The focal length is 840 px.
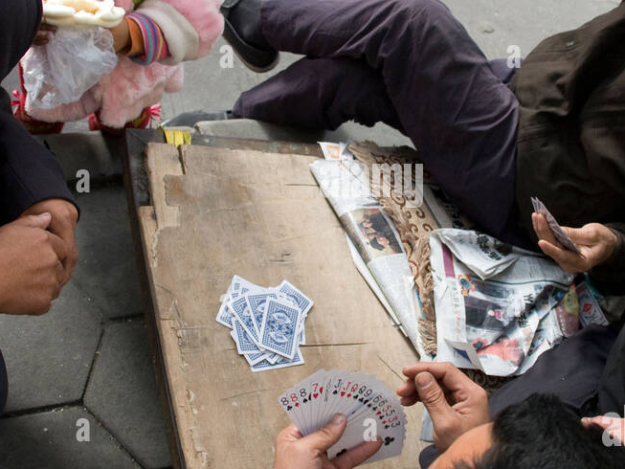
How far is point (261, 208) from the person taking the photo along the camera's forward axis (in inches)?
101

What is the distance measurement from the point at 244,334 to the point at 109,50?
33.5 inches

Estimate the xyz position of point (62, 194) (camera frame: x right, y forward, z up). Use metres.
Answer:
(-0.58, 2.01, 0.09)

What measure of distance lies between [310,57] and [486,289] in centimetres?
98

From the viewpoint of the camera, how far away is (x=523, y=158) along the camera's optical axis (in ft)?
8.25

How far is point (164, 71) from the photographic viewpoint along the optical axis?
2.57 meters

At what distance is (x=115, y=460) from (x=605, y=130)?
1658mm

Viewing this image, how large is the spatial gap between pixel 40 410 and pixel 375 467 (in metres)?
0.93

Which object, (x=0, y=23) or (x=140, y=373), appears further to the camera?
(x=140, y=373)

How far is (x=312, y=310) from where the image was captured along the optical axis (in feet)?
7.89

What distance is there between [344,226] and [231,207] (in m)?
0.36

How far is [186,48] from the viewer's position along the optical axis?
2500 millimetres

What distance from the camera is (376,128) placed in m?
3.53

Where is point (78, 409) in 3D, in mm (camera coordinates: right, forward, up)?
(-645, 2380, -483)

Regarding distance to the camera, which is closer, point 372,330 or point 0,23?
point 0,23

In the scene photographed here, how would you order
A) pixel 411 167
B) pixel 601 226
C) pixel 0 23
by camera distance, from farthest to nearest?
pixel 411 167 > pixel 601 226 > pixel 0 23

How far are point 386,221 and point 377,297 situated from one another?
10.6 inches

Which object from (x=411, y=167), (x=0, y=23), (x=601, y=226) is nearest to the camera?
(x=0, y=23)

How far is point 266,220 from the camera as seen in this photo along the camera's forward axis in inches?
100

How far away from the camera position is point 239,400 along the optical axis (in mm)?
2171

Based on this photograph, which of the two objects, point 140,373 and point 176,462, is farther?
point 140,373

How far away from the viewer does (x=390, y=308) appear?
8.07 feet

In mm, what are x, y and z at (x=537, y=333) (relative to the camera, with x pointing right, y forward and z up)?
(669, 2458, -294)
